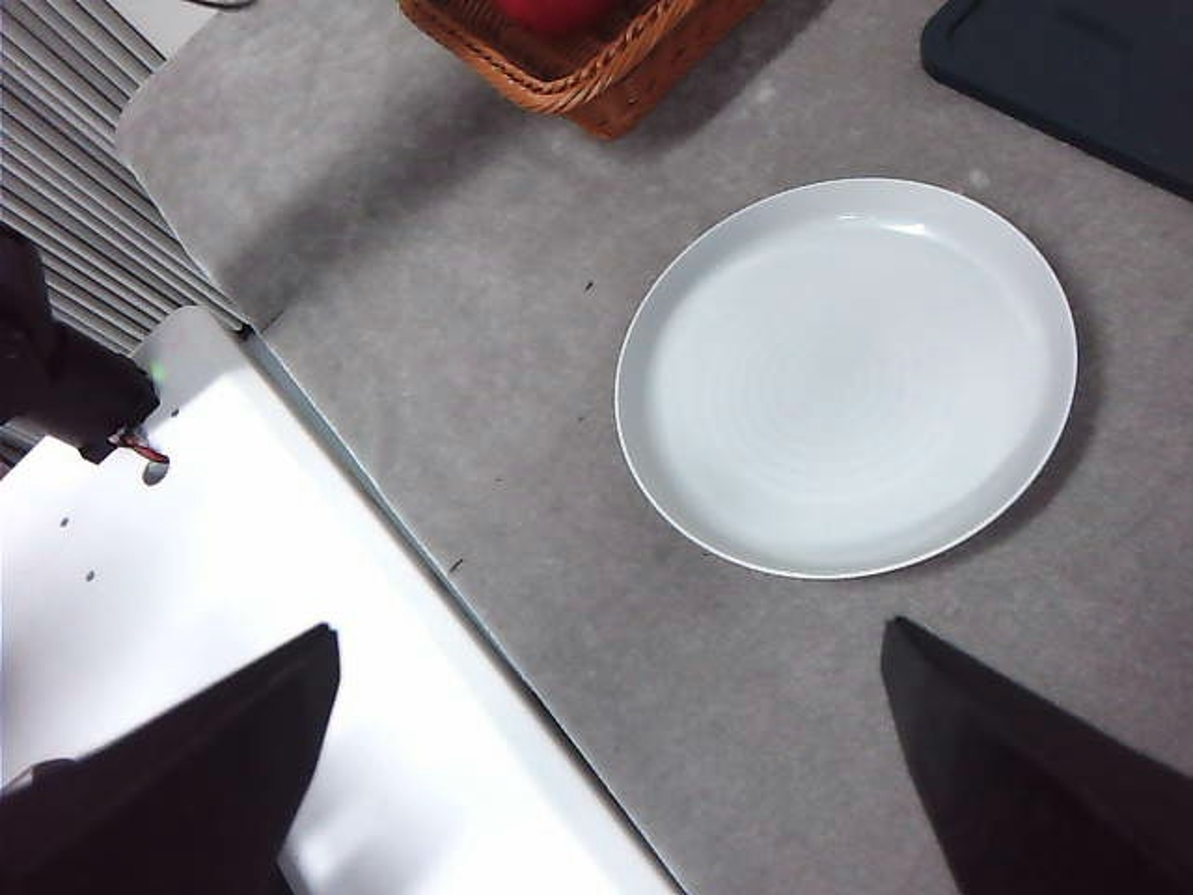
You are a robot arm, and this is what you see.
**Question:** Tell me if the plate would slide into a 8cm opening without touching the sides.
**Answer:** No

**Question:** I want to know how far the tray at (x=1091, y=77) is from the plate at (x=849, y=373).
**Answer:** I'd say 17.1cm.

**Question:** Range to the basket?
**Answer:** 40.7cm or so.

